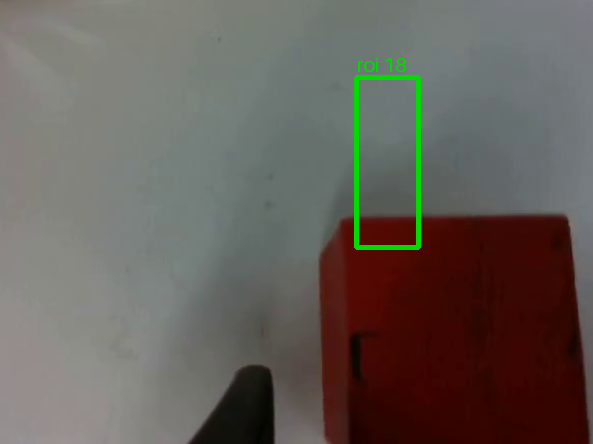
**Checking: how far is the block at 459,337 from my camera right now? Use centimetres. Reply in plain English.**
I'd say 11.6 centimeters.

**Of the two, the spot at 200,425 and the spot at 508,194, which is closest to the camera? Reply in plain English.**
The closer one is the spot at 200,425.

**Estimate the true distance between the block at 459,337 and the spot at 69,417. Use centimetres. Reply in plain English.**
10.2 centimeters

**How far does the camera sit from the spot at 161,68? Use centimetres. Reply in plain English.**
Around 18.4 centimeters.

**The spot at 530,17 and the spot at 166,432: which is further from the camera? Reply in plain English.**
Probably the spot at 530,17.

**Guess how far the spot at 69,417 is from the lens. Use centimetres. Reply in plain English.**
Depth: 15.8 centimeters.

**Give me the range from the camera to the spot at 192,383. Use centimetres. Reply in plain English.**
Approximately 16.3 centimeters.

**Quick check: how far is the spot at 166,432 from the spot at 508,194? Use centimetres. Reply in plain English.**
That's roughly 11.8 centimeters.

